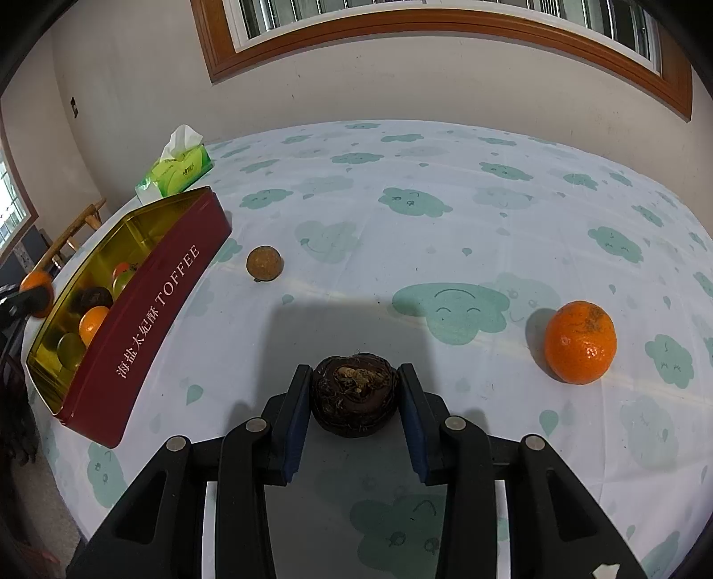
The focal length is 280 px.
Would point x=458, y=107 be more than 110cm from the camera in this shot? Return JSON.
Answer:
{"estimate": false}
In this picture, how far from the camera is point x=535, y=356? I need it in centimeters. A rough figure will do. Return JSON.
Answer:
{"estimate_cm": 12}
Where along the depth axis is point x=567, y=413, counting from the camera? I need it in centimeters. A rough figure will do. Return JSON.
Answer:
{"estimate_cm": 10}
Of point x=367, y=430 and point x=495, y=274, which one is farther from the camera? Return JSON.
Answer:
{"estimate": "point x=495, y=274"}
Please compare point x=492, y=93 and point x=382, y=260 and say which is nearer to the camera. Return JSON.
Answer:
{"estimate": "point x=382, y=260"}
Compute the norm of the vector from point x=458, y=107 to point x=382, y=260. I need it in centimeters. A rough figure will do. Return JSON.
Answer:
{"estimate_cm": 61}
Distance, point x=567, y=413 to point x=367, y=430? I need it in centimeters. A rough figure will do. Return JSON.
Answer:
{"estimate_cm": 10}
